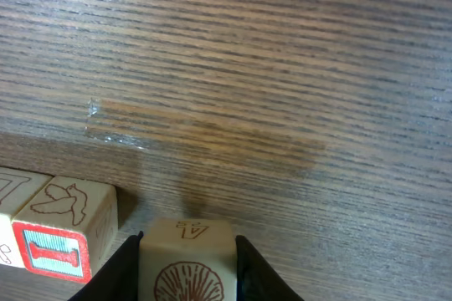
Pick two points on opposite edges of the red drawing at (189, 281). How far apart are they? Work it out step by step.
Physical span ≈ 1.9 cm
Endpoints: (156, 281), (220, 281)
Span in the image = 220 - 156 = 64 px
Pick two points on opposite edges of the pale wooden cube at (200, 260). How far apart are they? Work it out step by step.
Physical span ≈ 2.9 cm
Endpoints: (139, 260), (236, 260)
Span in the image = 236 - 139 = 97 px
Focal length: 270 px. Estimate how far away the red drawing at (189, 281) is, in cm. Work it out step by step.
Distance from the camera = focal length × physical span / span in the image = 270 × 1.9 / 64 = 8.0 cm
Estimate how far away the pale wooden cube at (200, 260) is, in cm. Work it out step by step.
Distance from the camera = focal length × physical span / span in the image = 270 × 2.9 / 97 = 8.1 cm
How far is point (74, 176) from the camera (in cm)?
12.2
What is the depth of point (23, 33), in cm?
9.5
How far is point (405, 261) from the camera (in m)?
0.118
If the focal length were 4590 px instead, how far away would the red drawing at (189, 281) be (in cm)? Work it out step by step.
Distance from the camera = focal length × physical span / span in the image = 4590 × 1.9 / 64 = 136.3 cm
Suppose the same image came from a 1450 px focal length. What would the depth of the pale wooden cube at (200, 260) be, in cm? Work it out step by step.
Distance from the camera = focal length × physical span / span in the image = 1450 × 2.9 / 97 = 43.4 cm
